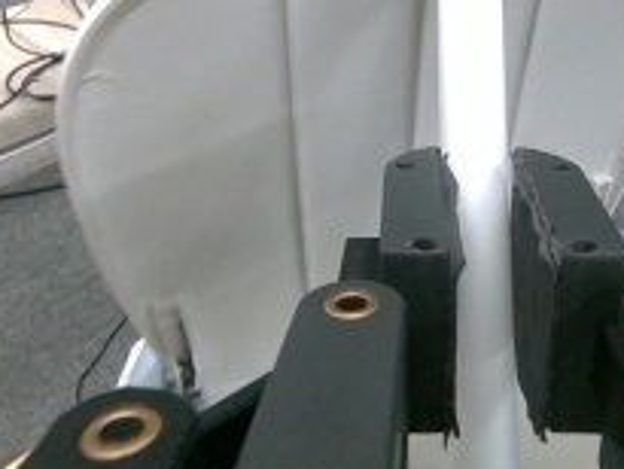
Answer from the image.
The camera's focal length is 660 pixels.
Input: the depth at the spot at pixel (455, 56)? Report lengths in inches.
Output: 4.4 inches
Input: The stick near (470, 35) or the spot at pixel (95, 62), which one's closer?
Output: the stick near (470, 35)
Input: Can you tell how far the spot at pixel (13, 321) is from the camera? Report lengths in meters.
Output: 1.338 meters
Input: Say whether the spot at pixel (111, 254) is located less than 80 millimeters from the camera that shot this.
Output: no
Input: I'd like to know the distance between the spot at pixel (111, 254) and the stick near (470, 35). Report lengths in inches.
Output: 3.9 inches
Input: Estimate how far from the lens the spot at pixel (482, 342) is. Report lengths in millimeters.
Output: 95 millimeters
